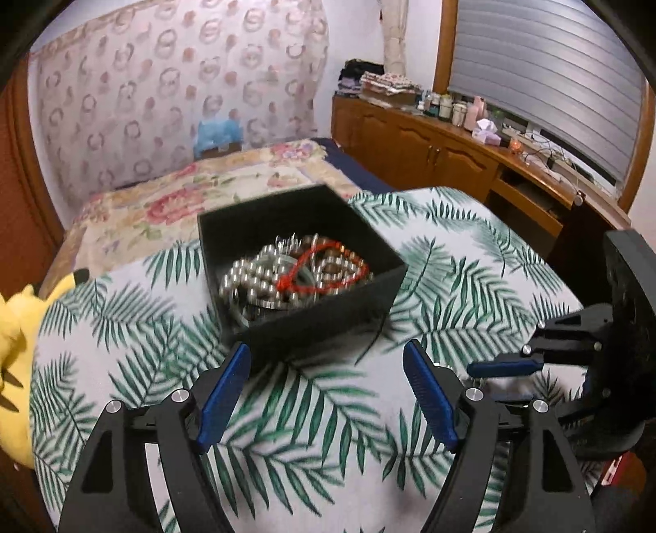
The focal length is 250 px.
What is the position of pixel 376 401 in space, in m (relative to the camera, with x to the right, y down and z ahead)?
(0.034, 0.084, 0.158)

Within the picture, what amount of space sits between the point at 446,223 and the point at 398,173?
1380 mm

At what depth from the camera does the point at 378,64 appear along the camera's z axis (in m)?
1.436

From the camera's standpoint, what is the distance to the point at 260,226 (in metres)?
0.227

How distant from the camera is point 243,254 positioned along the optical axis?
0.765 ft

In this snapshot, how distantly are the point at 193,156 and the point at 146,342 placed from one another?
1.899 meters

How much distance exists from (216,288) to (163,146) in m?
1.916

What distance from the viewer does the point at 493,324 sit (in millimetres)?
204

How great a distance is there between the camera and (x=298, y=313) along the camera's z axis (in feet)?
0.457

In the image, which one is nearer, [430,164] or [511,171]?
[511,171]

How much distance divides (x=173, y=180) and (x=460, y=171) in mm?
1435

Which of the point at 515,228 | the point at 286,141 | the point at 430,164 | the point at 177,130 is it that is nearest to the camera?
the point at 515,228

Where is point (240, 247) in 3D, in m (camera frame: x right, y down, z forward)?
(-0.083, -0.030, 0.227)

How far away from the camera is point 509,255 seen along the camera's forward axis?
0.279 meters

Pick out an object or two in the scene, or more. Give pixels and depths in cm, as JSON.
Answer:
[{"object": "matt black box", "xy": [328, 323], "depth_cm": 16.7}]

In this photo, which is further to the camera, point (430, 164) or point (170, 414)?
point (430, 164)

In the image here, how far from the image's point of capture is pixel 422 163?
1.297 m

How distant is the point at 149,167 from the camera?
140.2cm
